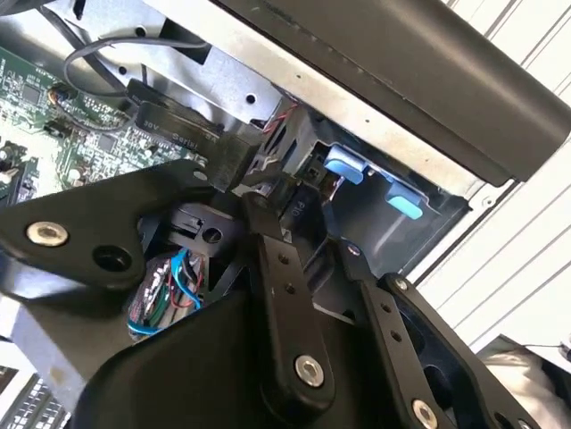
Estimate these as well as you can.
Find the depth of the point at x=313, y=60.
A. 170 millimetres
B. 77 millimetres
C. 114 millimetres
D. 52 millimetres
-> C. 114 millimetres
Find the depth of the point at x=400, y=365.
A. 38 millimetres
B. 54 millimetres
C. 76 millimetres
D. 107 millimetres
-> C. 76 millimetres
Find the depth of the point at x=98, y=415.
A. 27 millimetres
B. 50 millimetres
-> B. 50 millimetres
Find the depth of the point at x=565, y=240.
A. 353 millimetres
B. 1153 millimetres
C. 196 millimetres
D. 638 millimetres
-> A. 353 millimetres
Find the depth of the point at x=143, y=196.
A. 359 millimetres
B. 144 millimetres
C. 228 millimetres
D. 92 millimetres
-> D. 92 millimetres
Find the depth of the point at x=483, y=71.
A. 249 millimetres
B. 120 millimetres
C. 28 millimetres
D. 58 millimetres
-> B. 120 millimetres
